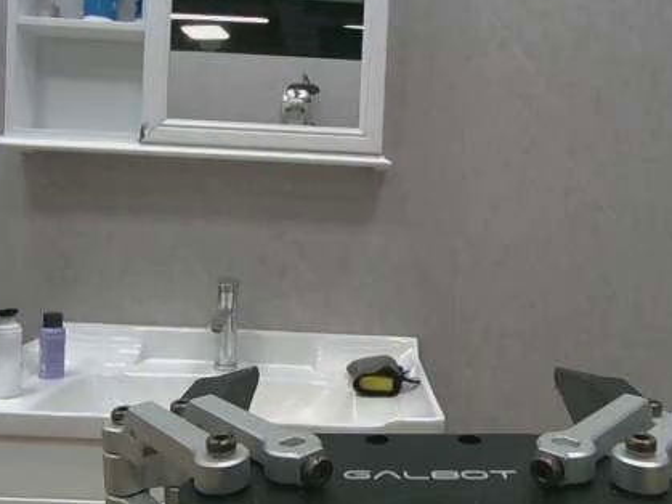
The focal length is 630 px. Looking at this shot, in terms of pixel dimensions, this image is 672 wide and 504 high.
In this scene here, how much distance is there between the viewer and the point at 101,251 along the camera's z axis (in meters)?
1.341

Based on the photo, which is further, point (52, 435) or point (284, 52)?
point (284, 52)

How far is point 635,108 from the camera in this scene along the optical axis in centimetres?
126.3

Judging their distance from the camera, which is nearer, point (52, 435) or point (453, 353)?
point (52, 435)

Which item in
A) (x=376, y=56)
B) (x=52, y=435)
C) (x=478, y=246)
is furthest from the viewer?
(x=478, y=246)

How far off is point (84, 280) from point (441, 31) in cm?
90.7

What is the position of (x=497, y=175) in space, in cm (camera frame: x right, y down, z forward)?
(33.9, -16.0, 129.1)

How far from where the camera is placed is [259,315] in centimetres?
133.9

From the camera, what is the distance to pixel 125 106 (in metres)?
1.308

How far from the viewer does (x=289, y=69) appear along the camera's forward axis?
1.242 meters

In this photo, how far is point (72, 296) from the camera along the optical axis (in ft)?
4.433

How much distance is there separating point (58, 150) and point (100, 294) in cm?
31.1

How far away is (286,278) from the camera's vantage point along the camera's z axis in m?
1.330

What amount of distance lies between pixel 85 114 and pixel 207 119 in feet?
0.876

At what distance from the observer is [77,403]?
1.095 meters

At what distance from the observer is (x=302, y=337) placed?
1321 mm

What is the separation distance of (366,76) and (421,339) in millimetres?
553

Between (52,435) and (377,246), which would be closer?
(52,435)

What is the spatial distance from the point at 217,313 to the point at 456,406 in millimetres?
538

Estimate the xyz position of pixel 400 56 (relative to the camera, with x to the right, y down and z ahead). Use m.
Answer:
(0.133, -0.403, 1.278)

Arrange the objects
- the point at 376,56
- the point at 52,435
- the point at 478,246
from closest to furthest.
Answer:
the point at 52,435 < the point at 376,56 < the point at 478,246

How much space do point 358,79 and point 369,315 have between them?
1.593ft

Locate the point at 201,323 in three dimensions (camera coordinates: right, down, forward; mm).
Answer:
(-281, 150, 1346)
